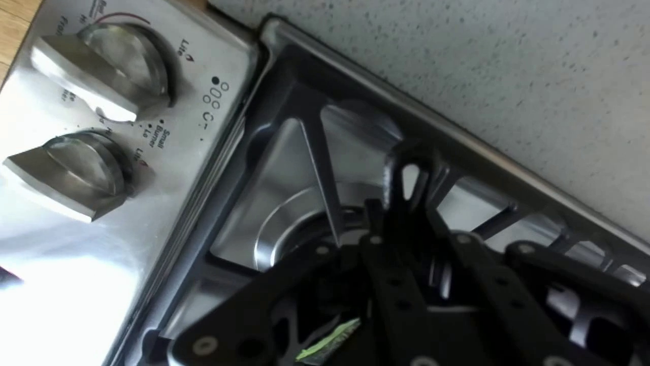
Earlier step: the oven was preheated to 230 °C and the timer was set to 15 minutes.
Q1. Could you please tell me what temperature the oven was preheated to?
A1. 230 °C

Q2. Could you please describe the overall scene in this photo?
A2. The photo looks down at a stainless steel gas stove with metal control knobs and dark grates over a burner. A speckled light grey countertop runs alongside it. The black parts of a gripper cover much of the lower part of the view.

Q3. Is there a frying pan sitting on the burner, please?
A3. No, there is no frying pan in view.

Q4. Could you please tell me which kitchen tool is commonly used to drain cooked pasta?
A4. A colander

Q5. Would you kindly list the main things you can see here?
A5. Stove, control knobs, burner, grates, speckled countertop, black gripper

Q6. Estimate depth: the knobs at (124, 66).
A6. 183 mm

